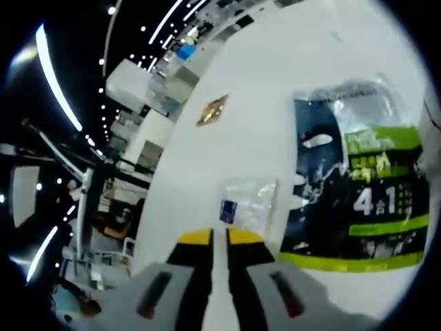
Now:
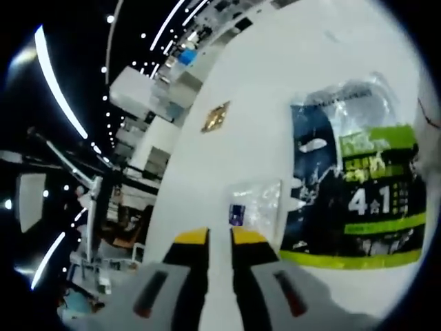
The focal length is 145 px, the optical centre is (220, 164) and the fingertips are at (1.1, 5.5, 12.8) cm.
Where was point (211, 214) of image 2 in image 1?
[204, 211]
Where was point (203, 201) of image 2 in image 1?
[195, 196]
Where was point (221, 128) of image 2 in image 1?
[218, 122]
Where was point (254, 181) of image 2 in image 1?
[250, 178]
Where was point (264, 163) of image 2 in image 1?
[262, 158]
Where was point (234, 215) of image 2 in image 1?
[225, 211]
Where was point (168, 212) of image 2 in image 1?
[160, 206]
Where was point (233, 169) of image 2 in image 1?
[228, 164]
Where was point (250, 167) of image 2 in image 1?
[246, 162]
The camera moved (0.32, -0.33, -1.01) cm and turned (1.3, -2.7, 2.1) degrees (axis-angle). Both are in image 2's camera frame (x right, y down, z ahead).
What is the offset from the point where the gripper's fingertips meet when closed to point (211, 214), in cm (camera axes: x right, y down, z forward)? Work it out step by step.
In image 1: (204, 211)
Lens distortion: small
Corrected for the turn = (204, 211) rotated by (-1.3, 2.7, -2.1) degrees = (213, 215)
Parallax in x = 213 - 211 = 2 px, too small to triangulate
Estimated depth ≈ 17.5 cm
Right of the camera ≈ -1.2 cm
Down from the camera ≈ 6.4 cm
Offset = (right, down, depth) - fingertips = (-1.2, 6.4, 17.5) - (1.1, 5.5, 12.8) = (-2.3, 0.9, 4.7) cm
Between the fingers? no
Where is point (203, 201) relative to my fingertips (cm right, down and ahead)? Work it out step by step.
In image 1: (195, 196)
Lens distortion: small
Corrected for the turn = (195, 196) rotated by (-1.3, 2.7, -2.1) degrees = (203, 200)
Parallax in y = 200 - 201 = -1 px, too small to triangulate
Estimated depth ≈ 19.9 cm
Right of the camera = (x - centre x) · depth / focal length = (203 - 220) · 19.9 / 145 = -2.3 cm
Down from the camera = (y - centre y) · depth / focal length = (201 - 164) · 19.9 / 145 = 5.1 cm
Offset = (right, down, depth) - fingertips = (-2.3, 5.1, 19.9) - (1.1, 5.5, 12.8) = (-3.4, -0.4, 7.1) cm
Between the fingers? no
